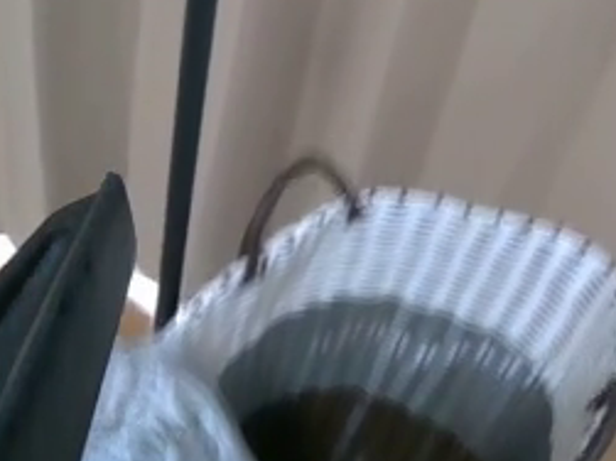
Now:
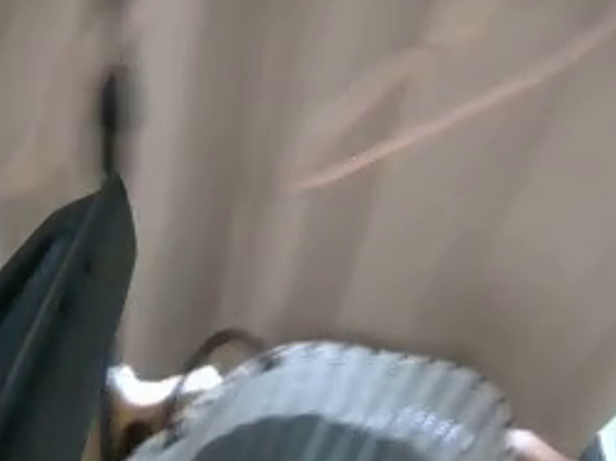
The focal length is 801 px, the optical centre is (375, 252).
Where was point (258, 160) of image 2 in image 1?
[335, 15]
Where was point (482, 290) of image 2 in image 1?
[562, 195]
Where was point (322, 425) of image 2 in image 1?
[402, 311]
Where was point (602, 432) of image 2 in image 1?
out of view
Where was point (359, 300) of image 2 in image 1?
hidden
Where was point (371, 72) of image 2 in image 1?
out of view
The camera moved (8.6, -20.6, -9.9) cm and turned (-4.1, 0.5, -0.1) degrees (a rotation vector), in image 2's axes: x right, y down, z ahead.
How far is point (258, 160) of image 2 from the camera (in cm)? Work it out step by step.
Same point in image 1: (335, 15)
Lens distortion: small
With the camera's turn undone = (335, 15) rotated by (4.1, -0.5, 0.1) degrees = (327, -49)
Shift in y = -49 - 160 = -209 px
Pixels from centre = -49 - 252 = -301 px
Depth = (focal length · move down - pixels from centre · move ahead) / shift = (801 · (-20.6) - (-301) · (-9.9)) / (-209) = (-16500.6 - 2979.9) / (-209) = -19480.5 / (-209) = 93.2 cm
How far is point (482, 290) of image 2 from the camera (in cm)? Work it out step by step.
Same point in image 1: (562, 195)
Lens distortion: small
With the camera's turn undone = (562, 195) rotated by (4.1, -0.5, 0.1) degrees = (556, 137)
Shift in y = 137 - 290 = -153 px
Pixels from centre = 137 - 252 = -115 px
Depth = (focal length · move down - pixels from centre · move ahead) / shift = (801 · (-20.6) - (-115) · (-9.9)) / (-153) = (-16500.6 - 1138.5) / (-153) = -17639.1 / (-153) = 115.3 cm
